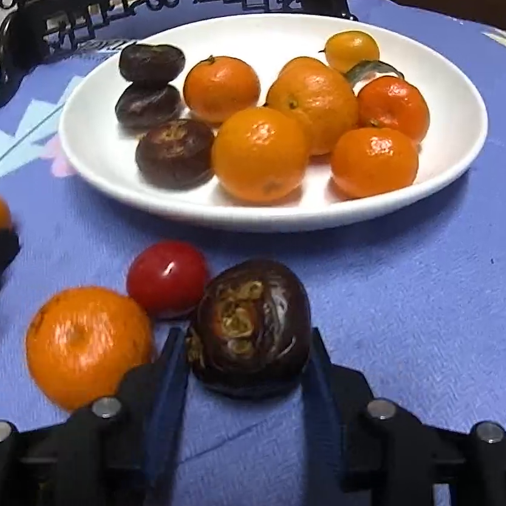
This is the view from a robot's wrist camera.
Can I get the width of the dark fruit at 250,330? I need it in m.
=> Around 0.038 m across.
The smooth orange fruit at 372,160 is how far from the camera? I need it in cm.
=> I'd estimate 13.7 cm.
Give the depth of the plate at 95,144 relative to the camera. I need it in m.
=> It's about 0.196 m away.
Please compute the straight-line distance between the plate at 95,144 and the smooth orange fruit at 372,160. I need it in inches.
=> They're about 5.8 in apart.
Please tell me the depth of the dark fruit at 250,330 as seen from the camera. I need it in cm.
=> I'd say 10.7 cm.
